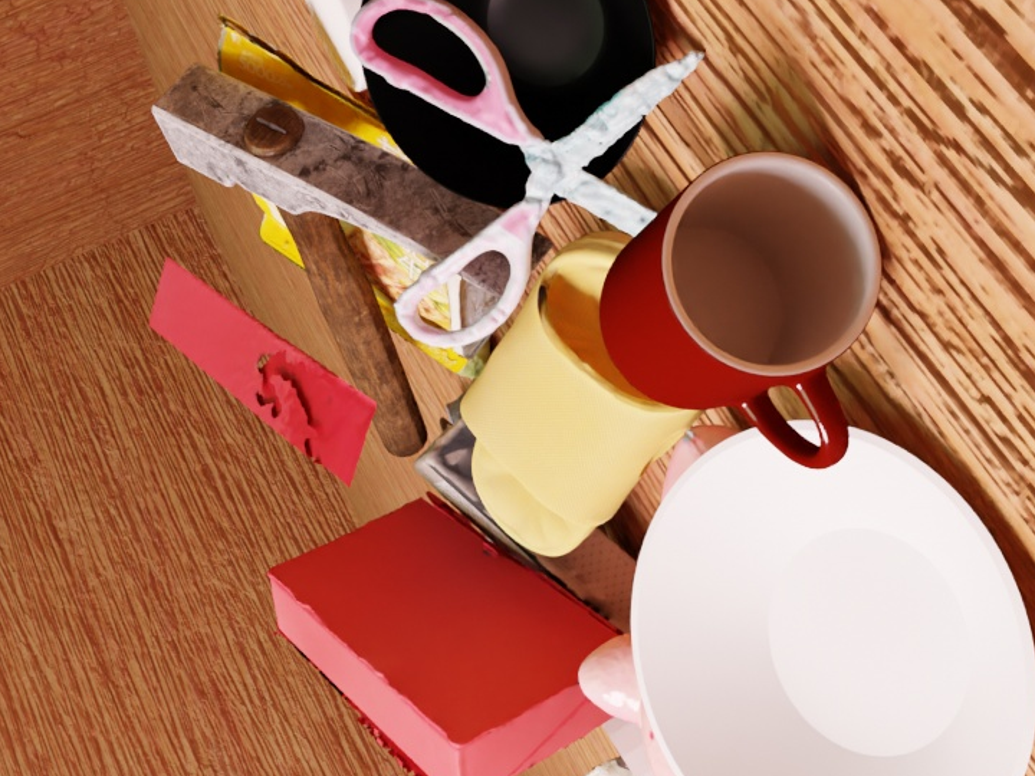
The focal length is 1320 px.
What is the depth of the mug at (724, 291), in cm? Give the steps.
Edges: (800, 157), (800, 466)
Physical size ≈ 10.7 cm
Size in the image = 466 − 157 = 309 px
Depth = focal length × physical size / size in the image = 1320 × 10.7 / 309 = 45.7 cm
